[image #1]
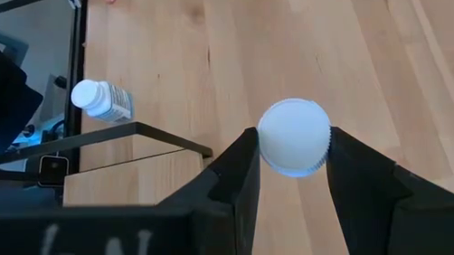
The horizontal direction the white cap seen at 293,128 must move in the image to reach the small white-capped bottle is left.
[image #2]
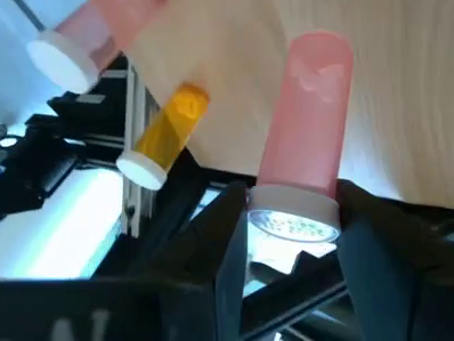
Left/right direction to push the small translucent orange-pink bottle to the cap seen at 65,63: left.
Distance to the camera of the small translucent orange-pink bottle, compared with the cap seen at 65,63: closer.
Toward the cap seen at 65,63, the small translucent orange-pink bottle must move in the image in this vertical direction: up.
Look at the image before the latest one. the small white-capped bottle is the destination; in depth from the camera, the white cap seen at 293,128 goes farther
